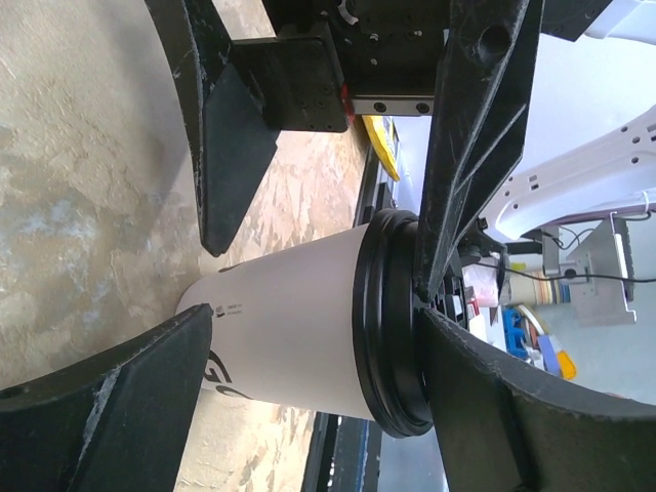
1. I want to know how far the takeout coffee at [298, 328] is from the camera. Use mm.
143 mm
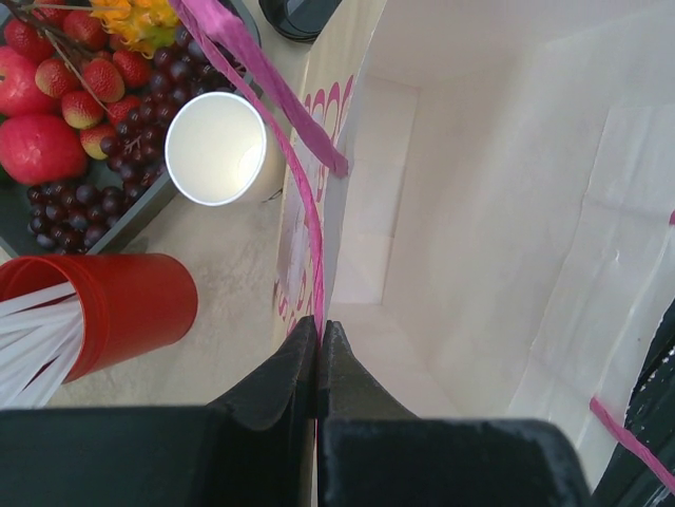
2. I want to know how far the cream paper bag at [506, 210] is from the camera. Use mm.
229 mm
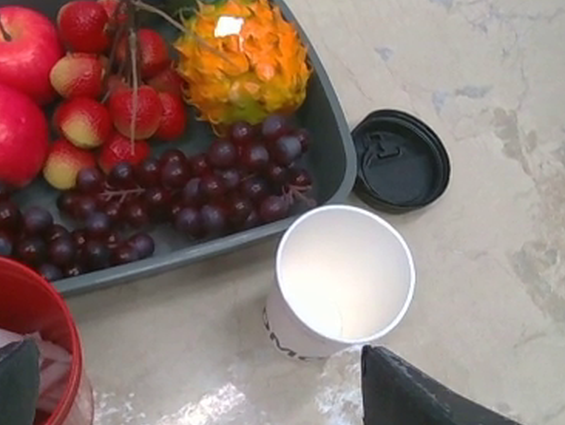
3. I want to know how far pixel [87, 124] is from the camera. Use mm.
432 mm
